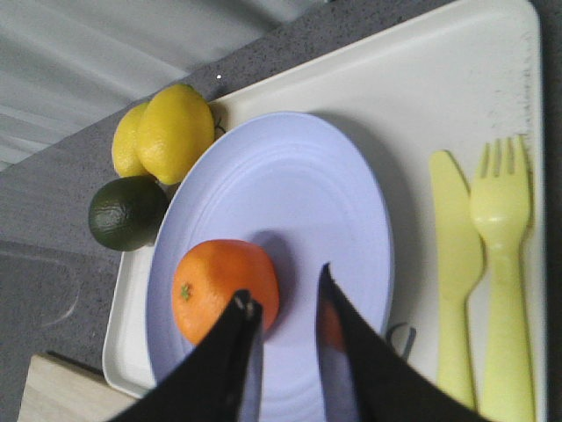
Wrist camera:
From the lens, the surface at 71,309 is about 484mm away.
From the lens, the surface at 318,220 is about 279mm away.
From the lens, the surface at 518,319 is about 185mm away.
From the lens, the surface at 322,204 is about 280mm away.
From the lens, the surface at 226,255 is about 256mm away.
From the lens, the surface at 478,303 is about 200mm away.
